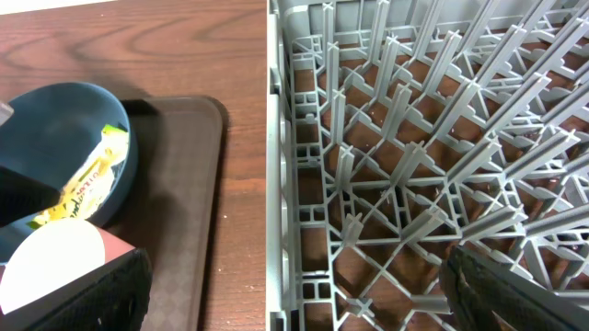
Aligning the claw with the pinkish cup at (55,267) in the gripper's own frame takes 17.1 centimetres left and 8.5 centimetres down.
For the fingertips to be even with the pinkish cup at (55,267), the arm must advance 9.1 centimetres.
